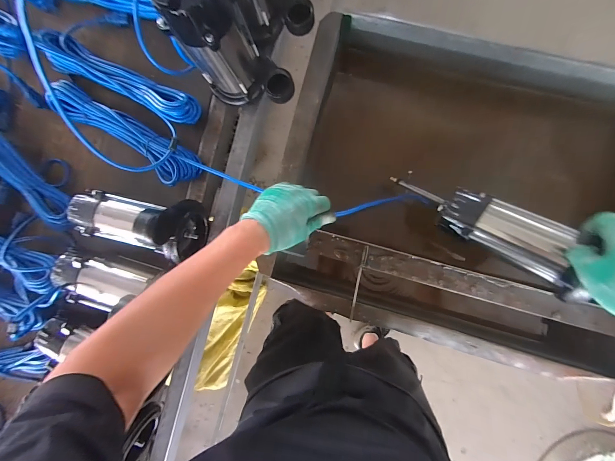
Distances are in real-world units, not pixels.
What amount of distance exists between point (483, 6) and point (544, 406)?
1965 millimetres

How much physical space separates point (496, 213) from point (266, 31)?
0.535 m

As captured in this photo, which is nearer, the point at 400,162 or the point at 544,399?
the point at 400,162

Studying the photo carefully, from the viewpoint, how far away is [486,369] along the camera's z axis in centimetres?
122.0

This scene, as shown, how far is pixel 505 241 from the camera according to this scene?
0.456m

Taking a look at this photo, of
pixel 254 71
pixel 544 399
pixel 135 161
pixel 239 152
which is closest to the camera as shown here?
pixel 254 71

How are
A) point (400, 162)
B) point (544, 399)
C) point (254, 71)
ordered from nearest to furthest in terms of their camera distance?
1. point (254, 71)
2. point (400, 162)
3. point (544, 399)

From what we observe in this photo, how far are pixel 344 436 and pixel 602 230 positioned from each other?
1.279ft

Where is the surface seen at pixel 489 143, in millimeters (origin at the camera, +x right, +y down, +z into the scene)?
(455, -217, 680)

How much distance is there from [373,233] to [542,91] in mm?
496

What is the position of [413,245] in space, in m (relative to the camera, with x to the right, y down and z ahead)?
(0.293, 0.042, 0.750)

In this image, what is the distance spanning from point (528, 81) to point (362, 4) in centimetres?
116.7

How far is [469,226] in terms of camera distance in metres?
0.478

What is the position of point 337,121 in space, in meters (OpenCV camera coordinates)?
(0.090, -0.324, 0.808)

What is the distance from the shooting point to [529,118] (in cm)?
62.6

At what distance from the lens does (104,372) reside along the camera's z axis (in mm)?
255

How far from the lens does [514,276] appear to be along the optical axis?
0.656 metres

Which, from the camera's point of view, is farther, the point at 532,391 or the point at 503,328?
the point at 532,391

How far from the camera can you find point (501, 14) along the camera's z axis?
1.417 meters

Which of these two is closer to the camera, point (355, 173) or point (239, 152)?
point (239, 152)

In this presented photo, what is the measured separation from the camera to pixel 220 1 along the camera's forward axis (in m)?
0.350

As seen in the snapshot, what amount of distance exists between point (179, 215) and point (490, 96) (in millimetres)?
741

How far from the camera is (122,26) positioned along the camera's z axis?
1.831 ft
